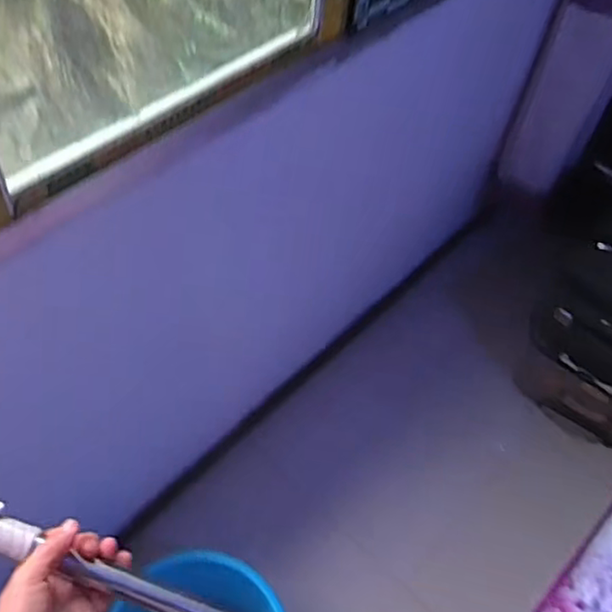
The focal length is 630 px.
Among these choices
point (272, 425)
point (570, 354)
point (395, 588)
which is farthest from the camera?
point (272, 425)

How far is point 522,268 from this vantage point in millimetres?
1826

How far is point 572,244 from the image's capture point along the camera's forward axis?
172.6cm

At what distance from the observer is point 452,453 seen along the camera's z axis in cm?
196.6

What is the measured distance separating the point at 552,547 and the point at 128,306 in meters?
1.264

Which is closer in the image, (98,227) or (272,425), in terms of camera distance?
(98,227)

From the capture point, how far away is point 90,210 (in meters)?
1.233

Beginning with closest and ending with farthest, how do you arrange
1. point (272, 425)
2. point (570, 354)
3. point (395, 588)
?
point (570, 354) → point (395, 588) → point (272, 425)

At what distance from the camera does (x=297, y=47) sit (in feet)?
3.388

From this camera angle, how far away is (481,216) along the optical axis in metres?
1.982

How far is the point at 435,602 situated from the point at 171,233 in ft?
4.141

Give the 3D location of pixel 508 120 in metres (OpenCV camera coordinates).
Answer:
(0.557, -0.514, 1.871)

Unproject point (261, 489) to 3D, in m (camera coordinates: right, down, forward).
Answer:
(-0.149, 0.612, 2.082)

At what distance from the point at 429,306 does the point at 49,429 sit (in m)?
1.233

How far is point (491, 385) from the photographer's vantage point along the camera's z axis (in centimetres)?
194.9

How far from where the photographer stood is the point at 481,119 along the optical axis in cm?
186.5

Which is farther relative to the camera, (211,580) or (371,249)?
(371,249)

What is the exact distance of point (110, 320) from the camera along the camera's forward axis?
140.6 cm

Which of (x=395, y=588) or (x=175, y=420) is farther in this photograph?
(x=395, y=588)

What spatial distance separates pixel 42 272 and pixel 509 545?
1.426m

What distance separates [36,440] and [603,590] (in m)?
1.075

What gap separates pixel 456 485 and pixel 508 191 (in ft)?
2.887

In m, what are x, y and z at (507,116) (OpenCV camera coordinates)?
(0.553, -0.524, 1.864)
